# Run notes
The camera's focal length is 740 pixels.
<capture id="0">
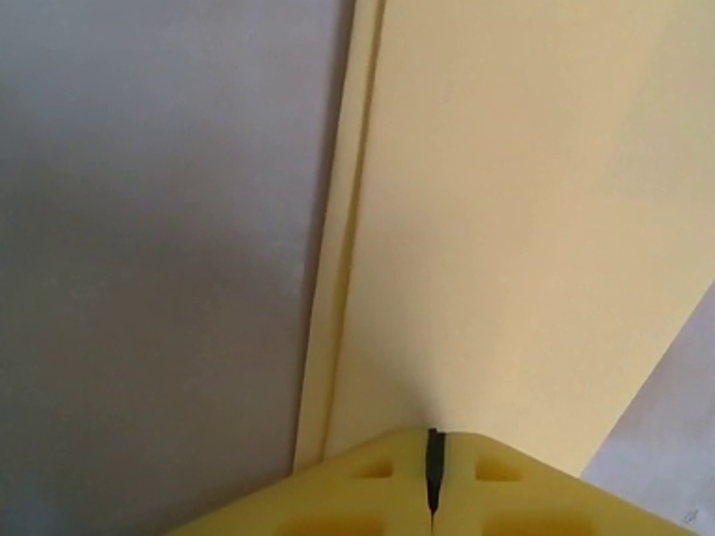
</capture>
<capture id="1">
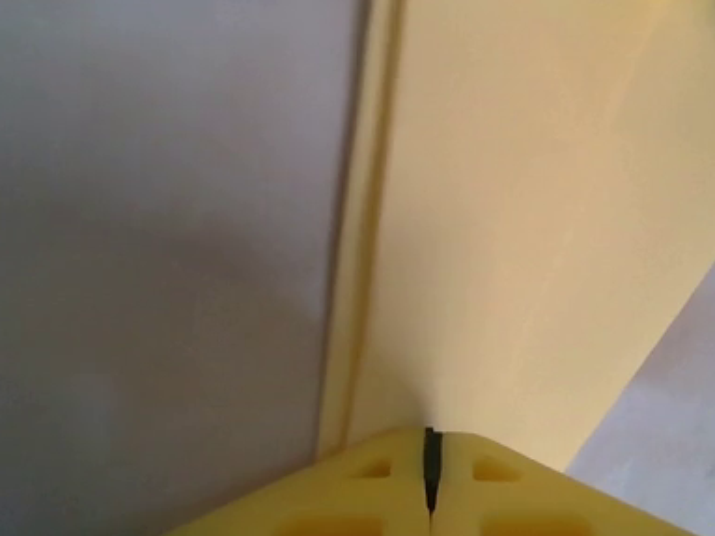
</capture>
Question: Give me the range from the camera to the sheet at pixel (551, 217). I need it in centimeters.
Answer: About 9.8 cm.

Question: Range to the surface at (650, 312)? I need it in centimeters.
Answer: About 12.0 cm.

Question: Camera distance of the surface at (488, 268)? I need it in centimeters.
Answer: About 9.4 cm.

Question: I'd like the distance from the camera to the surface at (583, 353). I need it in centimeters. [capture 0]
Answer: About 11.1 cm.

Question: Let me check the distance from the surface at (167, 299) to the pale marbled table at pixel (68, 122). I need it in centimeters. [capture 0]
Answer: About 1.9 cm.

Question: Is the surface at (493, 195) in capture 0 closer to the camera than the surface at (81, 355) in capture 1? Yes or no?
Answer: No.

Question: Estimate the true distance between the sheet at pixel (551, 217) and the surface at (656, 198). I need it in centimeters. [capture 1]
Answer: About 2.5 cm.

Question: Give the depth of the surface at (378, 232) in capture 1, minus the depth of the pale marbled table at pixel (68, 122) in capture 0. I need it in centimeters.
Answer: 2.1 cm.

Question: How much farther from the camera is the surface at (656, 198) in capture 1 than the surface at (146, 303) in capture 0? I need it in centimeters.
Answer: 4.1 cm.

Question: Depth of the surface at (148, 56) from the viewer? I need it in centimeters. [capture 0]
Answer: About 6.4 cm.

